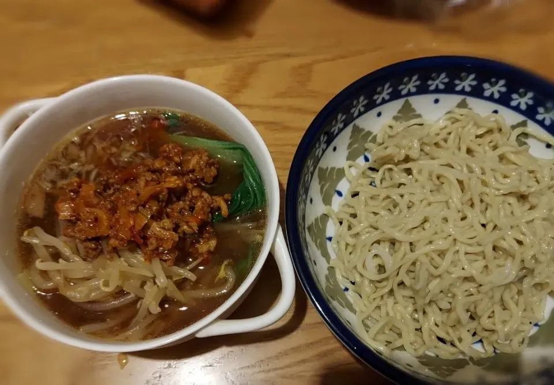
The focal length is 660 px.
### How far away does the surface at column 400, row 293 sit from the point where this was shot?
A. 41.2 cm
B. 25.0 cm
A.

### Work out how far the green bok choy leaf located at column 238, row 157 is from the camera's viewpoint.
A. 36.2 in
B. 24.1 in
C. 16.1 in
C.

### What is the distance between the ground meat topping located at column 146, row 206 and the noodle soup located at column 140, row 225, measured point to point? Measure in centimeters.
1.2 cm

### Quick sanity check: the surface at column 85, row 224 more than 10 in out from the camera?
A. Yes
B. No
A.

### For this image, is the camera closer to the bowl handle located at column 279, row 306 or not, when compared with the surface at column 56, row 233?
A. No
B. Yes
B.

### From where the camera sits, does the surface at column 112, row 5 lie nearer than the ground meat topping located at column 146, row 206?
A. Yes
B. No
B.

